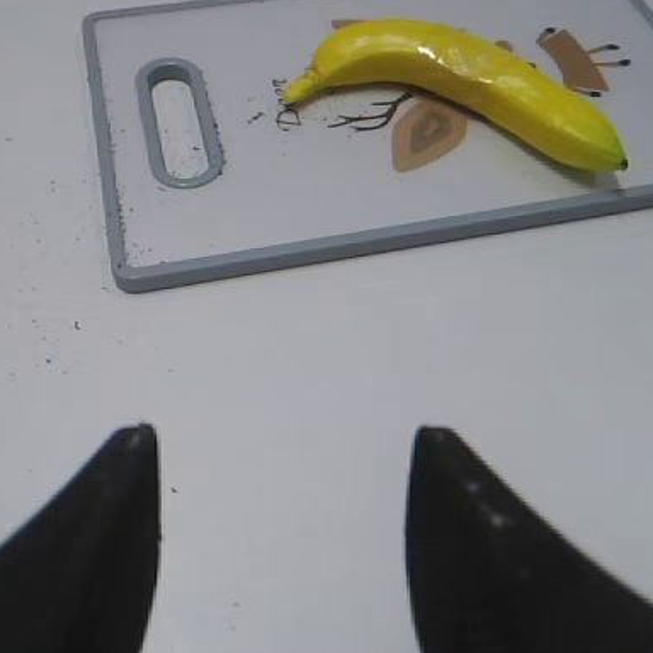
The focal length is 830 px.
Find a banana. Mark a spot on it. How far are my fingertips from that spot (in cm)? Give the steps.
Where the fingertips would meet: pixel (283, 493), depth ≈ 12.0 cm
Banana: pixel (439, 58), depth ≈ 46.3 cm
Ahead = object depth - fingertip depth = 46.3 - 12.0 = 34.3 cm
Right of the fingertips ≈ 9.3 cm
Down from the fingertips ≈ -14.9 cm
Straight-line distance = √(ahead² + right² + down²) = √(34.3² + 9.3² + (-14.9)²) = 38.5 cm
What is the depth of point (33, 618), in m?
0.072
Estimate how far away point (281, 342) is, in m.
0.395
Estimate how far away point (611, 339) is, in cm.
39.1
